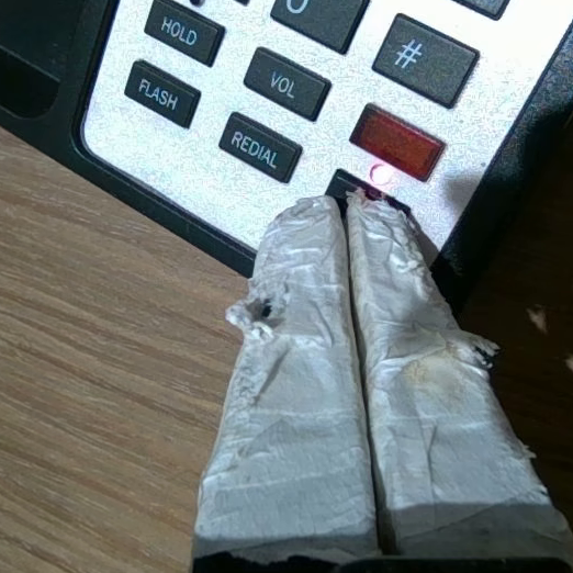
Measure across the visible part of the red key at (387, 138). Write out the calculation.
Real span: about 1.5 cm
Edges: (358, 122), (435, 164)
Apparent span = sqrt((435 - 358)^2 + (164 - 122)^2) = 88 px
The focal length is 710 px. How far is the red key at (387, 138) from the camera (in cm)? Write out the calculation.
Distance from the camera = focal length * real span / apparent span = 710 * 1.5 / 88 = 12.1 cm
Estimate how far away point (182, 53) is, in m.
0.128
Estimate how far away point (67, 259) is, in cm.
17.5
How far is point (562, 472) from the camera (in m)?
0.143
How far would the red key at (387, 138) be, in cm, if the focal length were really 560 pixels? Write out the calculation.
Distance from the camera = focal length * real span / apparent span = 560 * 1.5 / 88 = 9.5 cm
